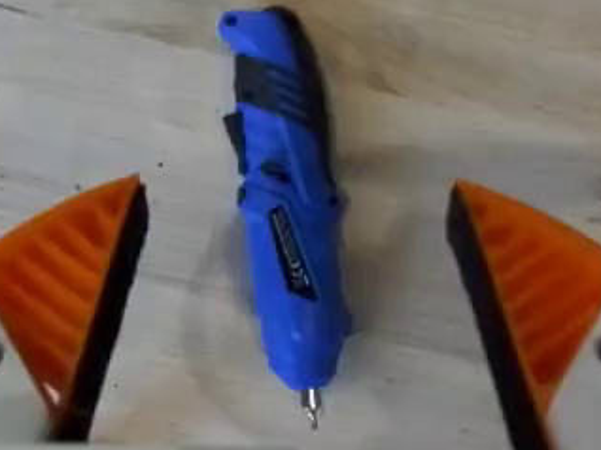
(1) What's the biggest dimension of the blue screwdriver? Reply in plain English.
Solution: Probably 22.0 centimeters.
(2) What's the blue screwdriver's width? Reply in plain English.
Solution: I'd estimate 5.2 centimeters.
